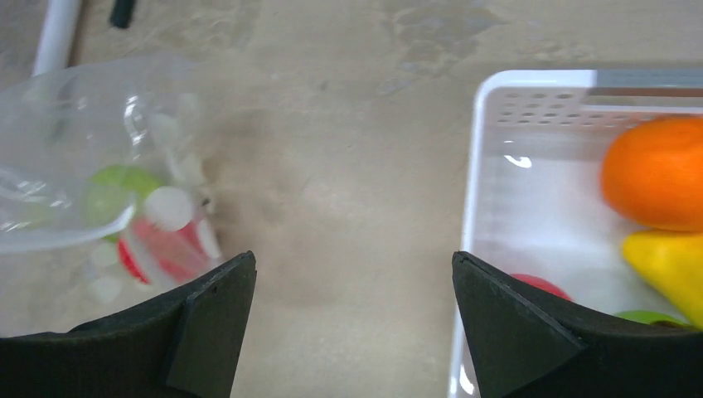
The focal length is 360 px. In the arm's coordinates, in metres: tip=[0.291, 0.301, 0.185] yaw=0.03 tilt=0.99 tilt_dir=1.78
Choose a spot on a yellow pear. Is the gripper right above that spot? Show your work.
Yellow pear: pixel (662, 253)
Spot straight below the gripper: (408, 263)
Gap right in the image ~ 0.170 m
Gap up in the image ~ 0.006 m
Image right, in the arm's axes = (cos(yaw), sin(yaw)) = (cos(0.03), sin(0.03)) = (1.000, 0.030)
Image up, in the arm's axes = (-sin(yaw), cos(yaw)) = (-0.030, 1.000)
Move = gap right * image right + gap up * image up = 0.170 * (1.000, 0.030) + 0.006 * (-0.030, 1.000) = (0.170, 0.011) m
Target = tip + move = (0.291, 0.301) + (0.170, 0.011) = (0.461, 0.312) m
Length of the move = sqrt(0.170**2 + 0.011**2) = 0.170 m
Lined up (within 0.02 m)? 0.170 >= 0.02, so no
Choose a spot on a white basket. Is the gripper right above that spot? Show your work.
White basket: pixel (545, 231)
Spot straight below the gripper: (408, 263)
Gap right in the image ~ 0.109 m
Gap up in the image ~ 0.024 m
Image right, in the arm's axes = (cos(yaw), sin(yaw)) = (cos(0.03), sin(0.03)) = (1.000, 0.030)
Image up, in the arm's axes = (-sin(yaw), cos(yaw)) = (-0.030, 1.000)
Move = gap right * image right + gap up * image up = 0.109 * (1.000, 0.030) + 0.024 * (-0.030, 1.000) = (0.108, 0.027) m
Target = tip + move = (0.291, 0.301) + (0.108, 0.027) = (0.399, 0.328) m
Length of the move = sqrt(0.108**2 + 0.027**2) = 0.111 m
Lined up (within 0.02 m)? 0.111 >= 0.02, so no
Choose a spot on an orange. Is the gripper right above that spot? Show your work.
Orange: pixel (652, 163)
Spot straight below the gripper: (408, 263)
Gap right in the image ~ 0.156 m
Gap up in the image ~ 0.058 m
Image right, in the arm's axes = (cos(yaw), sin(yaw)) = (cos(0.03), sin(0.03)) = (1.000, 0.030)
Image up, in the arm's axes = (-sin(yaw), cos(yaw)) = (-0.030, 1.000)
Move = gap right * image right + gap up * image up = 0.156 * (1.000, 0.030) + 0.058 * (-0.030, 1.000) = (0.154, 0.063) m
Target = tip + move = (0.291, 0.301) + (0.154, 0.063) = (0.445, 0.364) m
Length of the move = sqrt(0.154**2 + 0.063**2) = 0.166 m
Lined up (within 0.02 m)? 0.166 >= 0.02, so no
